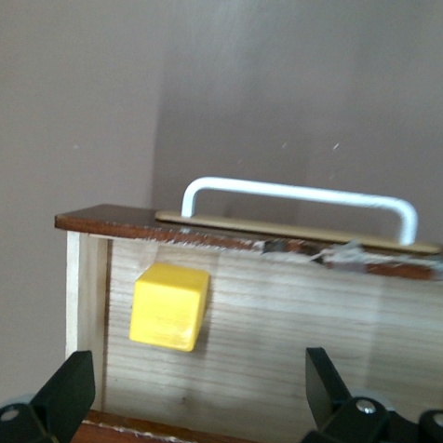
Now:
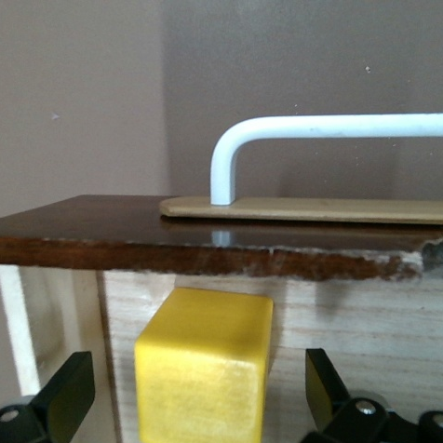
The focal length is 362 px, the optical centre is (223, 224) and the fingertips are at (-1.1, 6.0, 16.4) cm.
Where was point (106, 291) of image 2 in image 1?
[112, 262]
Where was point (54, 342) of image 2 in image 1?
[86, 283]
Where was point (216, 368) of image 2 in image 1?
[176, 295]
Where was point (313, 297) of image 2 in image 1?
[231, 273]
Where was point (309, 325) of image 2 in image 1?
[228, 289]
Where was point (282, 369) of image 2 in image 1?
[211, 315]
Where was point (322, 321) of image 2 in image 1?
[235, 287]
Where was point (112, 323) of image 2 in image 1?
[112, 282]
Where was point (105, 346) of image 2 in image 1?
[106, 297]
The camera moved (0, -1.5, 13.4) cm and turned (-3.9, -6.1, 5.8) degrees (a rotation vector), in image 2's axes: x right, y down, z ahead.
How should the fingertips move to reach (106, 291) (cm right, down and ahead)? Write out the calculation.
Same point in image 1: (112, 262)
Lens distortion: small
With the camera's turn undone = (112, 262) rotated by (3.9, 6.1, -5.8) degrees = (156, 245)
Parallax in x = 156 - 106 = 50 px
Pixels from centre = 156 - 223 = -67 px
Depth = (focal length · move right - pixels from centre · move ahead) / parallax = (362 · 0 - (-67) · 13.4) / 50 = (0 - (-897.8)) / 50 = 897.8 / 50 = 18.0 cm
Right of the camera = (x - centre x) · depth / focal length = (106 - 223) · 18.0 / 362 = -5.8 cm
Down from the camera = (y - centre y) · depth / focal length = (291 - 224) · 18.0 / 362 = 3.3 cm
Offset = (right, down, depth) - fingertips = (-5.8, 3.3, 18.0) - (-1.1, 6.0, 16.4) = (-4.7, -2.7, 1.6) cm
Between the fingers? no
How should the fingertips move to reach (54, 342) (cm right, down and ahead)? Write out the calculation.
Same point in image 1: (86, 283)
Lens distortion: small
With the camera's turn undone = (86, 283) rotated by (3.9, 6.1, -5.8) degrees = (135, 267)
Parallax in x = 135 - 54 = 81 px
Pixels from centre = 135 - 223 = -88 px
Depth = (focal length · move right - pixels from centre · move ahead) / parallax = (362 · 0 - (-88) · 13.4) / 81 = (0 - (-1179.2)) / 81 = 1179.2 / 81 = 14.6 cm
Right of the camera = (x - centre x) · depth / focal length = (54 - 223) · 14.6 / 362 = -6.8 cm
Down from the camera = (y - centre y) · depth / focal length = (342 - 224) · 14.6 / 362 = 4.8 cm
Offset = (right, down, depth) - fingertips = (-6.8, 4.8, 14.6) - (-1.1, 6.0, 16.4) = (-5.7, -1.2, -1.8) cm
Between the fingers? no
